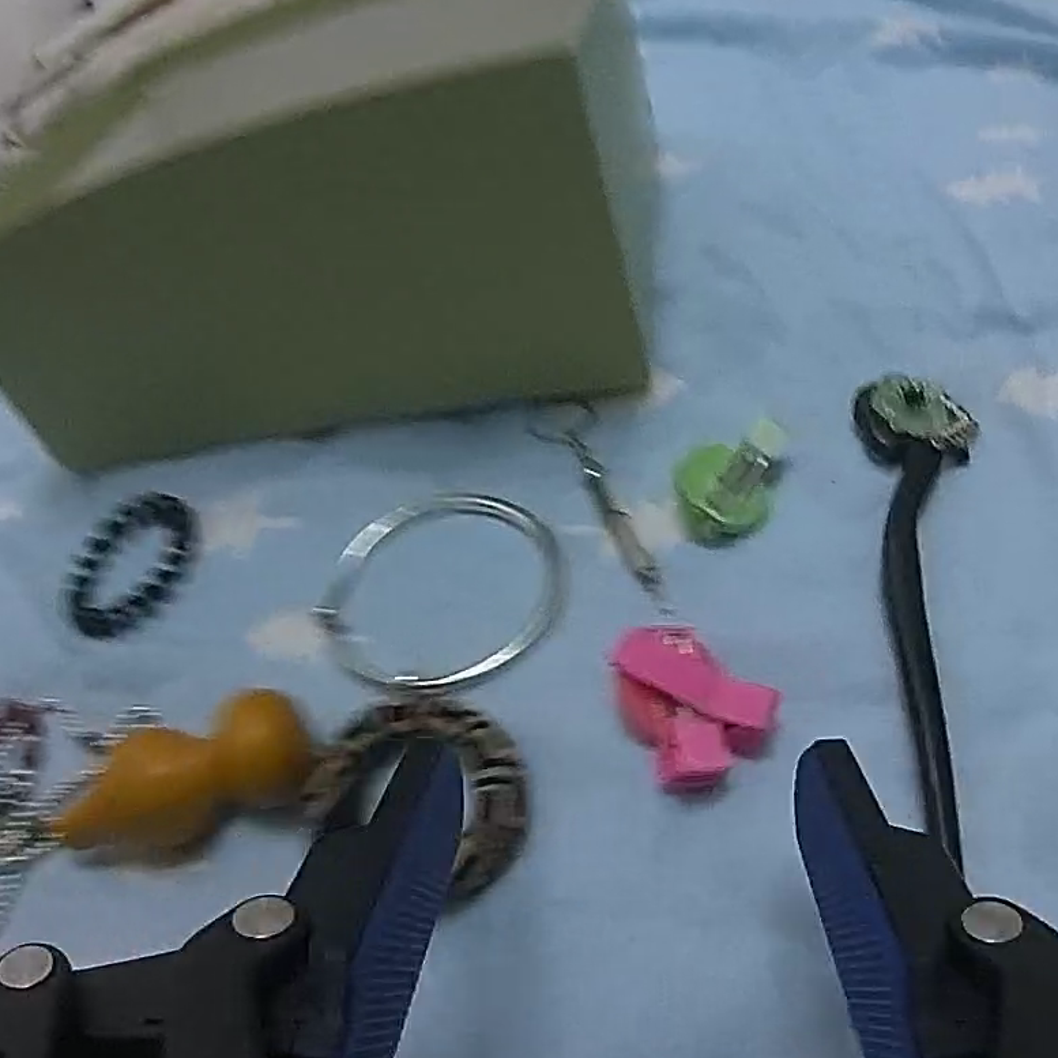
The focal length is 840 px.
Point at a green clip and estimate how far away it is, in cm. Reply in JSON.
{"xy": [723, 486], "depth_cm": 20.6}
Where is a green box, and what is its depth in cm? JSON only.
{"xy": [375, 198], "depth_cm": 19.4}
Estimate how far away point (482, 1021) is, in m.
0.14
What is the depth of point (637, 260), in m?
0.24
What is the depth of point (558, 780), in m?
0.17
